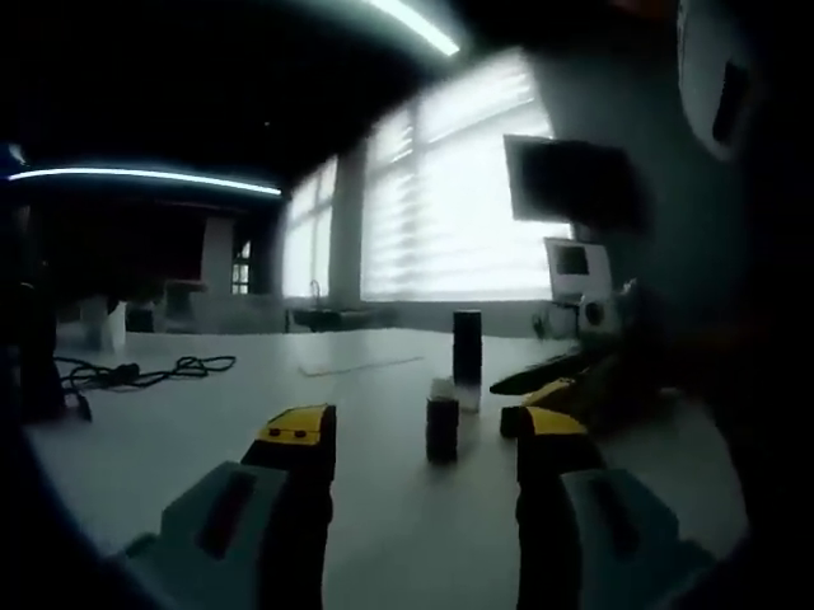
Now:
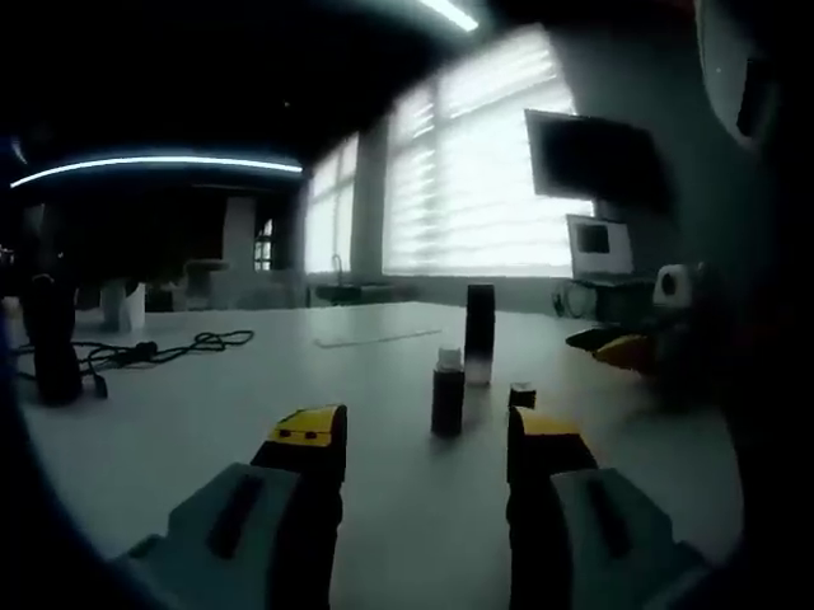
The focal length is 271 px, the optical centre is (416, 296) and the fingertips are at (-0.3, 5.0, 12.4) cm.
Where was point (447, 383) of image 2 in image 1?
[439, 411]
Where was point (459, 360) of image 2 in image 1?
[451, 388]
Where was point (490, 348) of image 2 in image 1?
[478, 374]
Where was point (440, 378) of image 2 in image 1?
[434, 406]
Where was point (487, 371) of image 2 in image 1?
[476, 397]
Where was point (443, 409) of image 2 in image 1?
[437, 437]
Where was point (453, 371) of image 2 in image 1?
[446, 400]
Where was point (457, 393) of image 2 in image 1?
[449, 421]
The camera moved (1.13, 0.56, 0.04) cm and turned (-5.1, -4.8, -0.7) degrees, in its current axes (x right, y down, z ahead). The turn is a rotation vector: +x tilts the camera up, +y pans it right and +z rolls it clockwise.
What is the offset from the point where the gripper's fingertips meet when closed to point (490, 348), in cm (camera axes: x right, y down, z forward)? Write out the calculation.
In image 1: (478, 374)
Lens distortion: small
With the camera's turn undone = (478, 374) rotated by (5.1, 4.8, 0.7) degrees = (500, 351)
Shift in x = 500 - 490 = 10 px
Pixels from centre = 500 - 416 = 84 px
Depth = (focal length · move right - pixels from centre · move ahead) / shift = (271 · 1.13 - 84 · 0.04) / 10 = (306.23 - 3.36) / 10 = 302.87 / 10 = 30.3 cm
Right of the camera ≈ 8.6 cm
Down from the camera ≈ 6.1 cm
Offset = (right, down, depth) - fingertips = (8.6, 6.1, 30.3) - (-0.3, 5.0, 12.4) = (8.9, 1.1, 17.9) cm
Would closing now pinch that exact spot? no
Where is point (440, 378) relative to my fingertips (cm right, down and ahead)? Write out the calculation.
In image 1: (434, 406)
Lens distortion: small
With the camera's turn undone = (434, 406) rotated by (5.1, 4.8, 0.7) degrees = (455, 380)
Shift in x = 455 - 440 = 15 px
Pixels from centre = 455 - 416 = 39 px
Depth = (focal length · move right - pixels from centre · move ahead) / shift = (271 · 1.13 - 39 · 0.04) / 15 = (306.23 - 1.56) / 15 = 304.67 / 15 = 20.3 cm
Right of the camera ≈ 1.9 cm
Down from the camera ≈ 6.4 cm
Offset = (right, down, depth) - fingertips = (1.9, 6.4, 20.3) - (-0.3, 5.0, 12.4) = (2.2, 1.4, 7.9) cm
Would closing now pinch that exact spot? no
